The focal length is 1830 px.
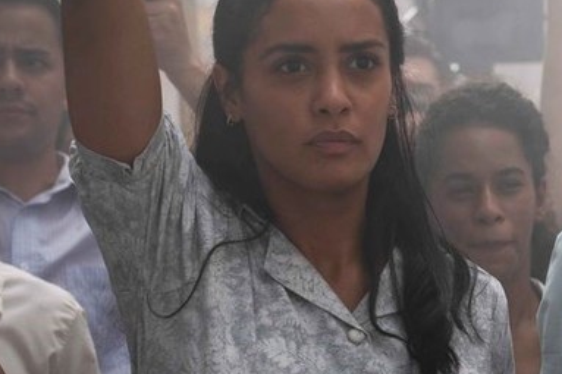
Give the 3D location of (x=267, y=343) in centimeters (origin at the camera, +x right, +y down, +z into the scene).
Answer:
(-2, 21, 243)

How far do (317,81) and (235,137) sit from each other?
0.58 ft

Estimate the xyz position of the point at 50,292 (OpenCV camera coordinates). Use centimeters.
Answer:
(-43, 20, 346)

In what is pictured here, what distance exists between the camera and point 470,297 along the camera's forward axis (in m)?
2.69

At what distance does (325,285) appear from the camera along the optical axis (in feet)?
8.32

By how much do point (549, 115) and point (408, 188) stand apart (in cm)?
197

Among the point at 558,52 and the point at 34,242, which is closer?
the point at 34,242

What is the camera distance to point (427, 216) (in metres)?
2.75

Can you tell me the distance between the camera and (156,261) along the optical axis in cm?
247

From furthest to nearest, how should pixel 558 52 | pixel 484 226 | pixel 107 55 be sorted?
pixel 558 52 > pixel 484 226 > pixel 107 55

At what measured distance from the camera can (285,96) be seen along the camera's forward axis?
2.62 meters

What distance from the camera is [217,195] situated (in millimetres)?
2616

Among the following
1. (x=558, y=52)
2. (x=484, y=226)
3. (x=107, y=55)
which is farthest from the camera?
(x=558, y=52)

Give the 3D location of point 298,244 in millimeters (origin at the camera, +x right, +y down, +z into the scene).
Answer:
(25, 82, 2613)

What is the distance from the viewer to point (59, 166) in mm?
4204

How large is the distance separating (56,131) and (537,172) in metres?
1.17

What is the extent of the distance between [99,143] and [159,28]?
1.37 m

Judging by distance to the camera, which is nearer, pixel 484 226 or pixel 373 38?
pixel 373 38

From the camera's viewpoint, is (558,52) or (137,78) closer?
(137,78)

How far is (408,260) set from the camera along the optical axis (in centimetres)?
267

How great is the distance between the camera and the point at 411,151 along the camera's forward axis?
9.28ft

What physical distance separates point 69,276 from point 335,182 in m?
1.45

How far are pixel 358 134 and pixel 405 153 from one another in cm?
22
